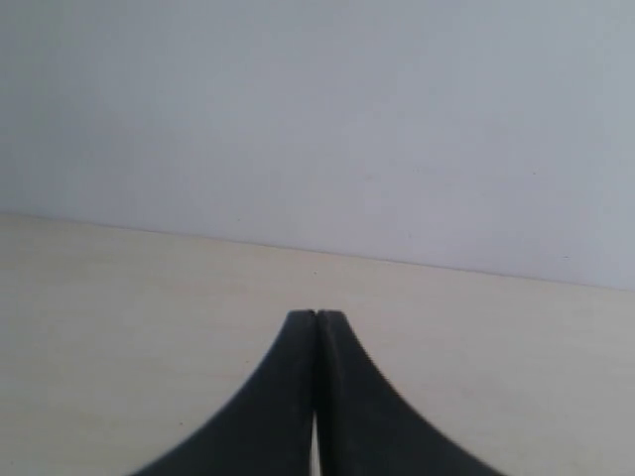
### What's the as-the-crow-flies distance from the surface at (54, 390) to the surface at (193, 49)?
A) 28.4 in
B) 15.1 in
B)

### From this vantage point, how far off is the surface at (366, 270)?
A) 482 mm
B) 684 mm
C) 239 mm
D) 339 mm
B)

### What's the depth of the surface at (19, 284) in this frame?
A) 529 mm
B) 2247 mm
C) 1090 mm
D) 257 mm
A)

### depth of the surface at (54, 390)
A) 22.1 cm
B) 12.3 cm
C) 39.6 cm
C)

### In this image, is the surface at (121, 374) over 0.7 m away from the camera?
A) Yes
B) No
B)

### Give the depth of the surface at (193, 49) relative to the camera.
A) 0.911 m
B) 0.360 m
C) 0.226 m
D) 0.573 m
D)

